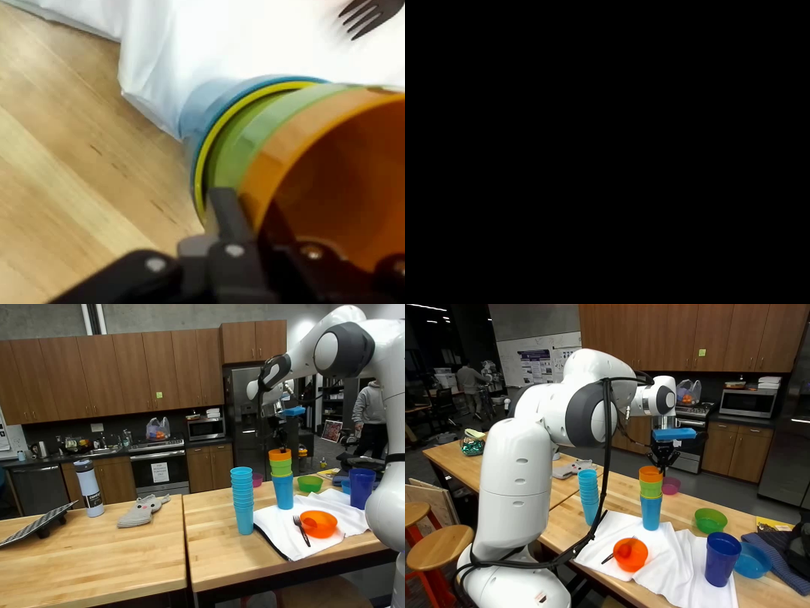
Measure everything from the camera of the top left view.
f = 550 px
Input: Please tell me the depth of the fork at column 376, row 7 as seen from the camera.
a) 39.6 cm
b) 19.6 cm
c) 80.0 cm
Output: a
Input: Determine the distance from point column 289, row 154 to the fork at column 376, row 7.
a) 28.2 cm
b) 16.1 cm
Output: a
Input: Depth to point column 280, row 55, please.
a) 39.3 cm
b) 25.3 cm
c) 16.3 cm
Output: a
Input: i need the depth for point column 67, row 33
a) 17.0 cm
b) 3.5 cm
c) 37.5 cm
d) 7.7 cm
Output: c
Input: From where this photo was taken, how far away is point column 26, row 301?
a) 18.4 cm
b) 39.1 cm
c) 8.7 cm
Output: b
